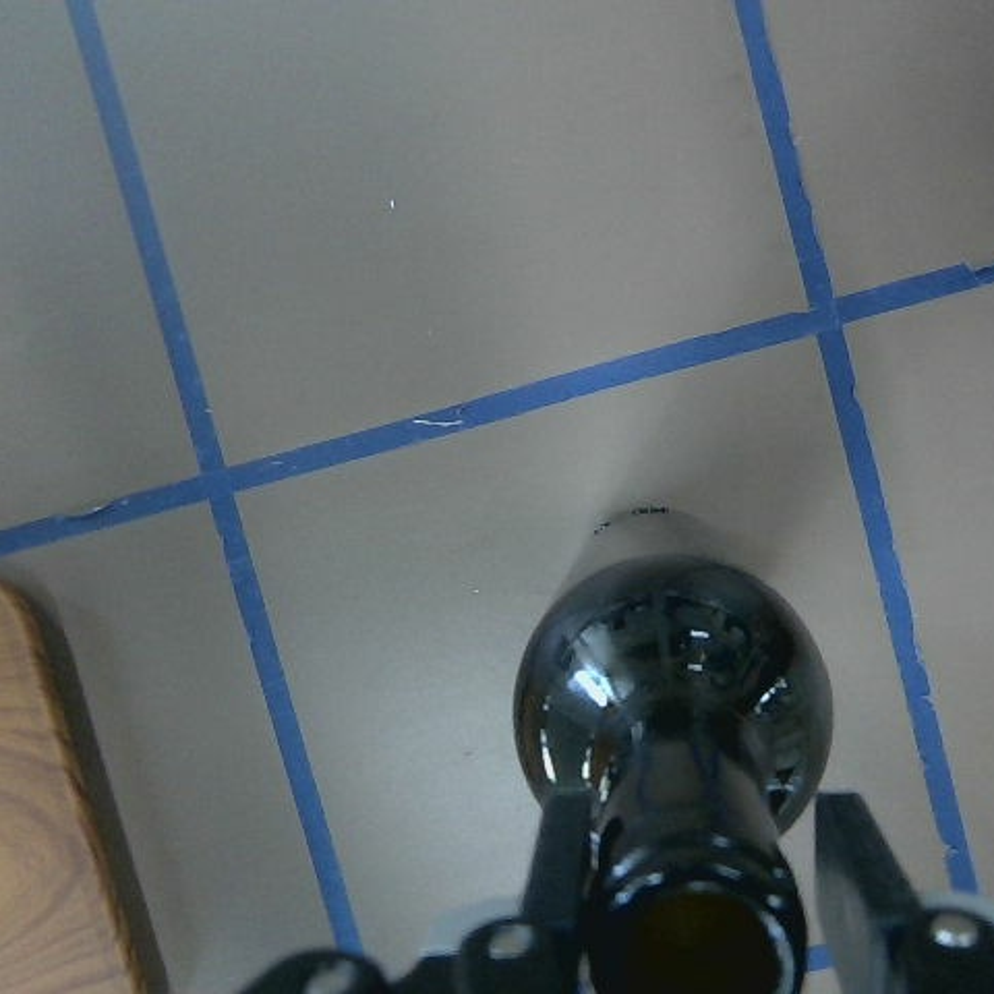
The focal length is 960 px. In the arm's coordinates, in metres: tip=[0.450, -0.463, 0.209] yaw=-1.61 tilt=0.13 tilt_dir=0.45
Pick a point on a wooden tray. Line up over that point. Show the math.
Wooden tray: pixel (44, 922)
Where the gripper would land: (702, 843)
Gap right in the picture ≈ -0.267 m
Gap up in the picture ≈ -0.111 m
Picture right, in the arm's axes = (cos(yaw), sin(yaw)) = (cos(-1.61), sin(-1.61)) = (-0.039, -0.999)
Picture up, in the arm's axes = (-sin(yaw), cos(yaw)) = (0.999, -0.039)
Move = gap right × picture right + gap up × picture up = -0.267 × (-0.039, -0.999) + (-0.111) × (0.999, -0.039) = (-0.100, 0.271) m
Goal = tip + move = (0.450, -0.463) + (-0.100, 0.271) = (0.350, -0.192) m
Distance to move = √((-0.100)² + 0.271²) = 0.289 m
Lined up to begin with (within 0.02 m)? 0.289 ≥ 0.02, so no
